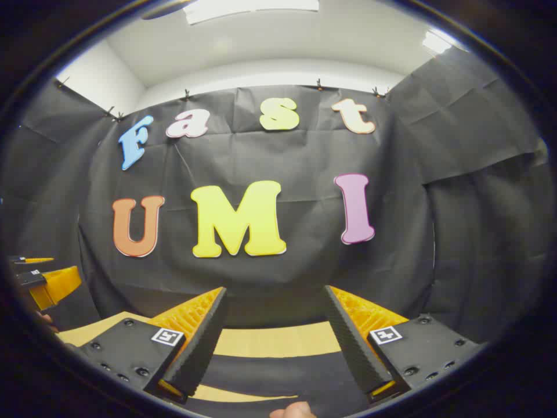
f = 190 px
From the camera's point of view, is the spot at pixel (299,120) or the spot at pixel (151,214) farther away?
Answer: The spot at pixel (299,120)
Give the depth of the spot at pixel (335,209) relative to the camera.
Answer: 757 mm
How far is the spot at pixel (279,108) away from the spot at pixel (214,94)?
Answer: 378 mm
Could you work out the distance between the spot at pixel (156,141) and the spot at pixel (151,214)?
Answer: 389 mm
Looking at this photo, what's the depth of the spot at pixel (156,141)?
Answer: 678 mm
